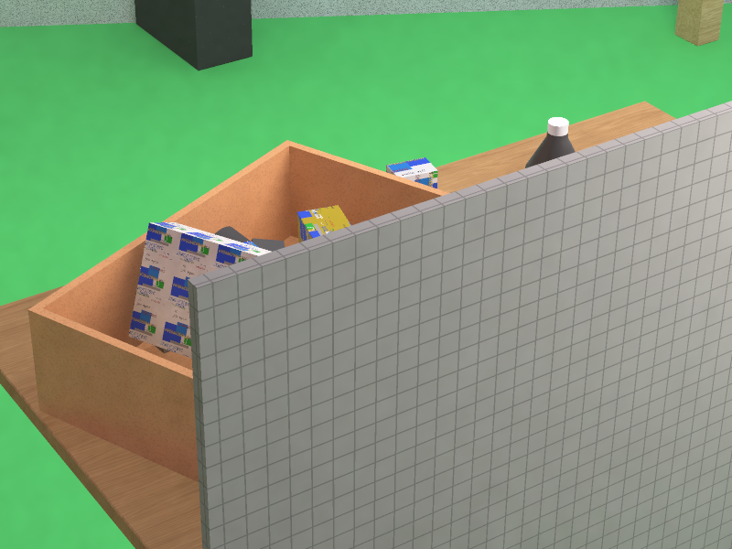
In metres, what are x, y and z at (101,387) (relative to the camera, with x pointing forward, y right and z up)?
(2.332, -0.357, -0.152)

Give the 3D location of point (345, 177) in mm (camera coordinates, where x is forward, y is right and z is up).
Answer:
(2717, -32, 152)

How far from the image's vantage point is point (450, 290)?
2.00 meters

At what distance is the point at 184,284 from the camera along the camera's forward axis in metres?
2.45

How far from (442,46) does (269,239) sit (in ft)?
9.86

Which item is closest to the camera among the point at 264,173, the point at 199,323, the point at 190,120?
the point at 199,323

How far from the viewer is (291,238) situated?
111.65 inches

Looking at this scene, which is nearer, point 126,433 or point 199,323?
point 199,323

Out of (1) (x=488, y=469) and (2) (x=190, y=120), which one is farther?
(2) (x=190, y=120)

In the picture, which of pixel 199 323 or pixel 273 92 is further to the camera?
pixel 273 92

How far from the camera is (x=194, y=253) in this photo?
2437 mm

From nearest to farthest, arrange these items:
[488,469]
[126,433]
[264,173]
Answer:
[488,469] → [126,433] → [264,173]

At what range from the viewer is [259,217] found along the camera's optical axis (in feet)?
9.00

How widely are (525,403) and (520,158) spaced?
3.221 ft

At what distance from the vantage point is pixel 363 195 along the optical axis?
2712mm

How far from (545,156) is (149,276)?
1.976 ft

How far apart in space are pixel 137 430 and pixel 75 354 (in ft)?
0.43

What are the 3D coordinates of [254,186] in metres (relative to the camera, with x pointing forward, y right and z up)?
(2.705, -0.174, 0.138)

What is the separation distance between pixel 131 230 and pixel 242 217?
201.3 cm

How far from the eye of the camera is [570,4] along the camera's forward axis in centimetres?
594.8

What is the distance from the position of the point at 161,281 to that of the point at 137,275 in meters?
0.06

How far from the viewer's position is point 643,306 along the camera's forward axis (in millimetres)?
2221

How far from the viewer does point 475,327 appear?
2.06m
